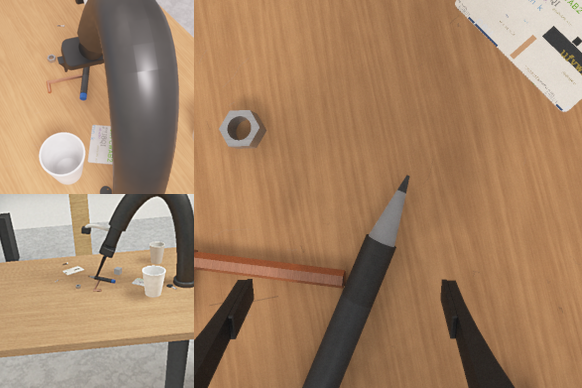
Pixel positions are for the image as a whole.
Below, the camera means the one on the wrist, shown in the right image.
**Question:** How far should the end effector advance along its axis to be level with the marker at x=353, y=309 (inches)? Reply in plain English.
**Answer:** The gripper's remaining advance to be level with the marker at x=353, y=309 is 0.4 inches.

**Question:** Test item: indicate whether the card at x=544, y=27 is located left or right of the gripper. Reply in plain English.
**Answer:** The card at x=544, y=27 is positioned to the gripper's right.

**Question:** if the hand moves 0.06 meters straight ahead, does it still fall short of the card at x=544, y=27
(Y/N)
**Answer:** Y

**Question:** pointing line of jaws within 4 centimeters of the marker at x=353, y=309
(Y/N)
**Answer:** Y

